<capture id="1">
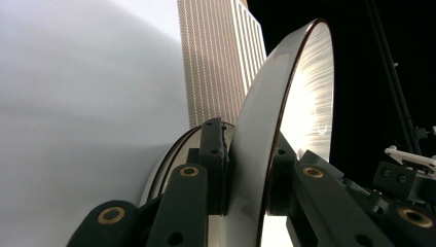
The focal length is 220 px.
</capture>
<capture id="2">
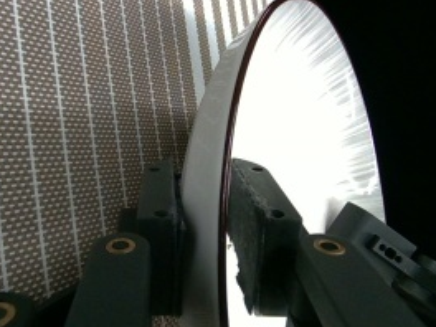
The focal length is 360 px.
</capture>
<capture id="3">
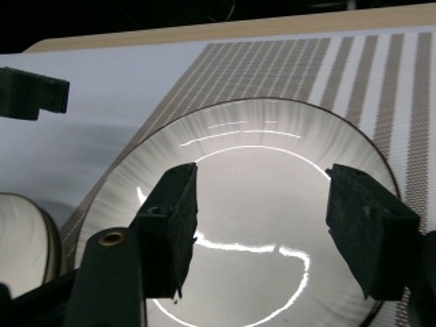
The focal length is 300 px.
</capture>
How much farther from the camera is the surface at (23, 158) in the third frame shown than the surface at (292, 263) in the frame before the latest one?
242 mm
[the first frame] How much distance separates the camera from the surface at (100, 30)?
approximately 165 mm
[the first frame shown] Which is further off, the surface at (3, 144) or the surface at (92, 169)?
the surface at (92, 169)
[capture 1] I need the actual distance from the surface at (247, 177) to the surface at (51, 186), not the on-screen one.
approximately 112 mm
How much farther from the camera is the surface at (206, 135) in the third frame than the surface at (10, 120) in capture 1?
118 mm
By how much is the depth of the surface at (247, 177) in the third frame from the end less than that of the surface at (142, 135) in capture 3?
211 mm
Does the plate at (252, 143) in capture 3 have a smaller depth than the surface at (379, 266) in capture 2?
no
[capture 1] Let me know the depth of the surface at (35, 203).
approximately 113 mm
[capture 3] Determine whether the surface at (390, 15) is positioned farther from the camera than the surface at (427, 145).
yes
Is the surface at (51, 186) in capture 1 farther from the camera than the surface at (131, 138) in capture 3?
no
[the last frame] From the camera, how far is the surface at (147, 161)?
approximately 220 mm
